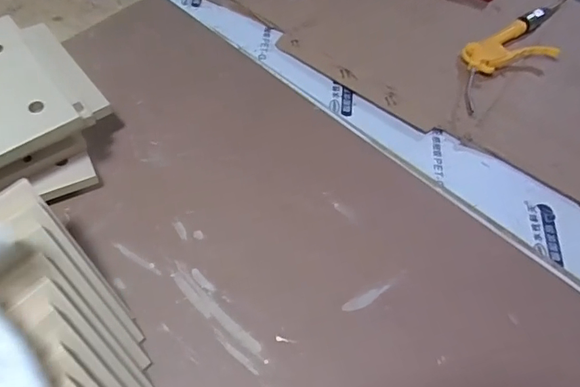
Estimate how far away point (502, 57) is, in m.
0.664
